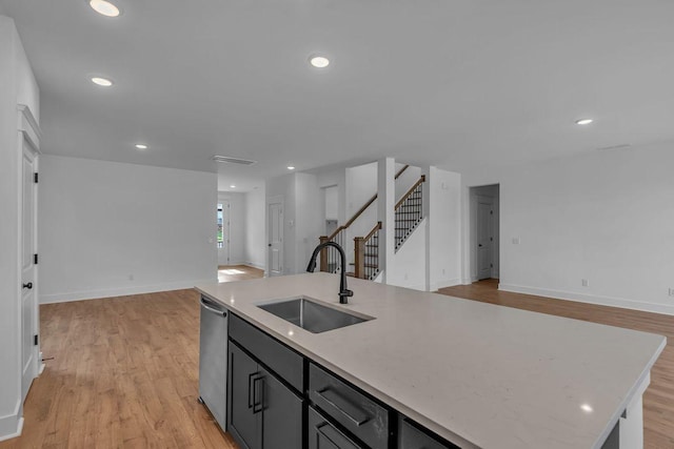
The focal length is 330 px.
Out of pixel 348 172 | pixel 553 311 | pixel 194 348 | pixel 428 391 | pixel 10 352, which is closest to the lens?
pixel 428 391

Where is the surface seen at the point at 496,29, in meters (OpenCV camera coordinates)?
(0.99, -1.21, 2.05)

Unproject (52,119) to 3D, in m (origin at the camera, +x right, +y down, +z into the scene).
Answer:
(-3.24, -1.20, 3.76)

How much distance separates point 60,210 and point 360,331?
649 cm

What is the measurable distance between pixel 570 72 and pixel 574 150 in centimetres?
339

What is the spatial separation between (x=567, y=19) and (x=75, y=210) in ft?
23.3

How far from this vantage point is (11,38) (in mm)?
2002

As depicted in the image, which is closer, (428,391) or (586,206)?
(428,391)

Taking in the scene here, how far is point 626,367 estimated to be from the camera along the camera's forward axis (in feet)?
3.36

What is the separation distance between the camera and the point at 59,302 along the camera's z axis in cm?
559

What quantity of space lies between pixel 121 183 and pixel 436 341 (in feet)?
22.1

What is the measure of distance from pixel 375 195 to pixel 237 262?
6001 mm

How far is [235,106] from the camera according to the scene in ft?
11.0

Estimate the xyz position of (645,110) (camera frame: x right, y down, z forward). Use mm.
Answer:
(3246, -1199, 3488)

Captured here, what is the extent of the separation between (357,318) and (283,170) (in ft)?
18.8

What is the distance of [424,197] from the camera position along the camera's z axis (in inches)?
261

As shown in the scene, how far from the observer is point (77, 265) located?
19.0 ft

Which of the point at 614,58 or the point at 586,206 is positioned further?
the point at 586,206

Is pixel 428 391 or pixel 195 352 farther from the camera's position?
pixel 195 352

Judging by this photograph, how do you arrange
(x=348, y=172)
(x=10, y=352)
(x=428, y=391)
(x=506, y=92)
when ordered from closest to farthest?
(x=428, y=391) → (x=10, y=352) → (x=506, y=92) → (x=348, y=172)

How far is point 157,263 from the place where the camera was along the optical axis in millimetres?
6570

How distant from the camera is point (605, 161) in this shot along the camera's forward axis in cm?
543

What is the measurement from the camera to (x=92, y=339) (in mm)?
3838
